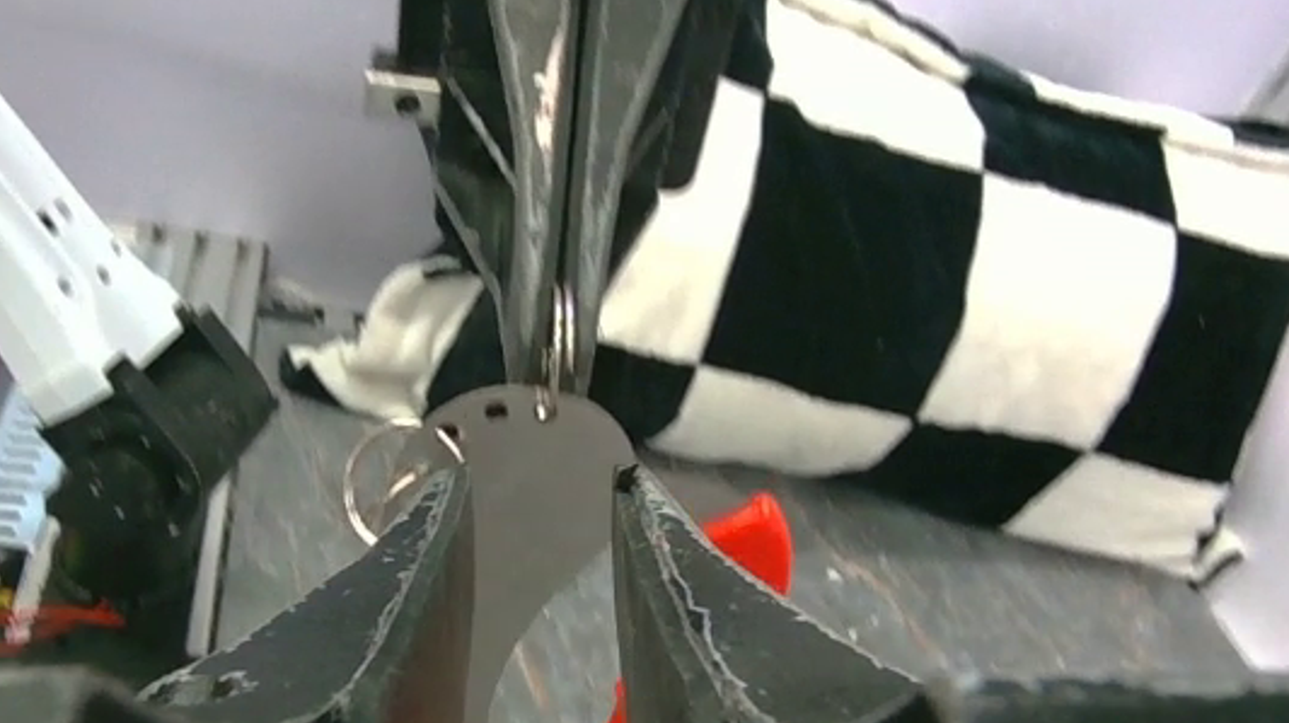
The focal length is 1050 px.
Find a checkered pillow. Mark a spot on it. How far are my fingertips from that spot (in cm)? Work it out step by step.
Where the fingertips would meet: at (542, 489), depth ≈ 15.0 cm
Checkered pillow: at (961, 284), depth ≈ 61.4 cm
Forward = object depth − fingertip depth = 61.4 − 15.0 = 46.4 cm
Right of the fingertips ≈ 24.1 cm
Down from the fingertips ≈ -6.8 cm
Straight-line distance = √(forward² + right² + down²) = √(46.4² + 24.1² + (-6.8)²) = 52.7 cm
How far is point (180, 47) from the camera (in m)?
0.67
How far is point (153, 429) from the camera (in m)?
0.42
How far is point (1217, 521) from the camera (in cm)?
78.0
